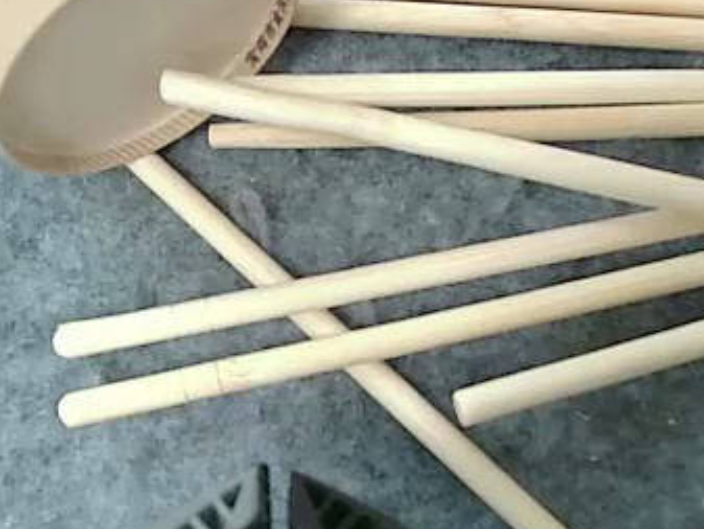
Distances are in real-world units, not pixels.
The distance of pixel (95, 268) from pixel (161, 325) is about 0.02 m.
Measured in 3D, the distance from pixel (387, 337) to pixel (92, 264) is 0.06 m.
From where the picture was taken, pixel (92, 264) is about 0.17 m away.
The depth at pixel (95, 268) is 0.17 m.
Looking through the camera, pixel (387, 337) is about 0.16 m away.
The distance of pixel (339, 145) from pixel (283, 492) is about 0.06 m.
